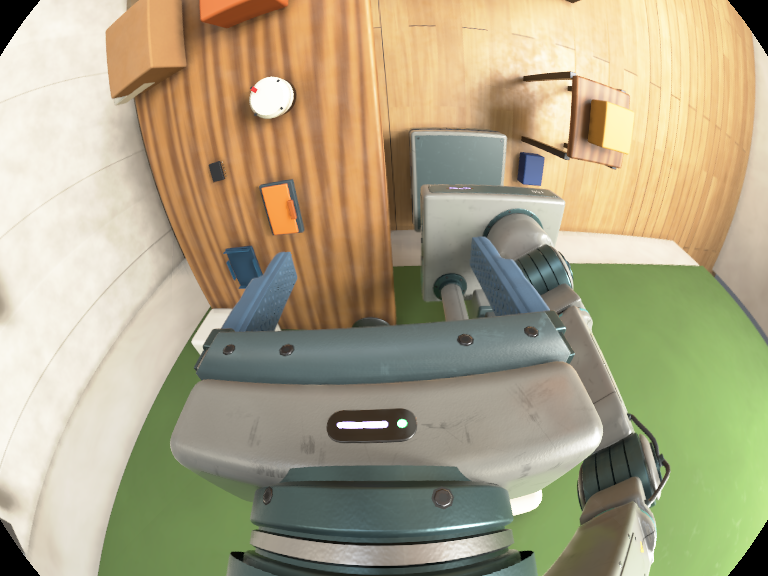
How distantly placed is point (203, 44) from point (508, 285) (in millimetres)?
792

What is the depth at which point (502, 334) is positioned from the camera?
0.071 m

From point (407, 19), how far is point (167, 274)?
2069 mm

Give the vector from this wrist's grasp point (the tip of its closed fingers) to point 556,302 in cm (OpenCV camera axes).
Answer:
(27.7, 4.2, 20.8)

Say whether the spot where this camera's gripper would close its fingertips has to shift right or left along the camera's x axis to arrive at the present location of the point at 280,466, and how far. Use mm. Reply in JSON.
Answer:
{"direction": "left", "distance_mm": 20}

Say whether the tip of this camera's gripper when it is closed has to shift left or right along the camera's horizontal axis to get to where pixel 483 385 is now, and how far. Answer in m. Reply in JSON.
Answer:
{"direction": "right", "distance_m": 0.025}

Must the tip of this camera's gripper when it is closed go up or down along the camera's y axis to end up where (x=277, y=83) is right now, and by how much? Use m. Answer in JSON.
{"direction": "up", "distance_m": 0.384}

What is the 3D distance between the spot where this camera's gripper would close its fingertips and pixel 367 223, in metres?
0.517

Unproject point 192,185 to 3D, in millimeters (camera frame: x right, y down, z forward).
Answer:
(-537, -287, 588)

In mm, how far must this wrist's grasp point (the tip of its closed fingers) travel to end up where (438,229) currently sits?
456

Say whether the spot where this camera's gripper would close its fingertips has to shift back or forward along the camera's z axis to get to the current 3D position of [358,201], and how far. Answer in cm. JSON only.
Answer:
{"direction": "forward", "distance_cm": 46.0}

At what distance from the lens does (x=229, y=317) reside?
10.8 centimetres

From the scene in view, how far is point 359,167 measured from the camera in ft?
1.869

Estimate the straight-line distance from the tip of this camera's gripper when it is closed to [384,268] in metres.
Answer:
0.579

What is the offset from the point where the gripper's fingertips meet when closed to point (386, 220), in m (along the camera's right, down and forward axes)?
(0.008, -0.148, 0.491)

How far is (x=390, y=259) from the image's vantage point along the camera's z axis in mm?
726

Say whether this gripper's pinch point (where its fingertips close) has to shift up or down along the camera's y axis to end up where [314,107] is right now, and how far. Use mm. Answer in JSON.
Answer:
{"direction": "up", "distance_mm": 372}

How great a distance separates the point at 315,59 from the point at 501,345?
628mm

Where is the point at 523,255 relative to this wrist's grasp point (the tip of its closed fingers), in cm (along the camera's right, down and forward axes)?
(28.2, -4.7, 32.9)

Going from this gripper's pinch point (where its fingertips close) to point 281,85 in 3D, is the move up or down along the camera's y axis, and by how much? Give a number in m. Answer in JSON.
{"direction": "up", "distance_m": 0.381}
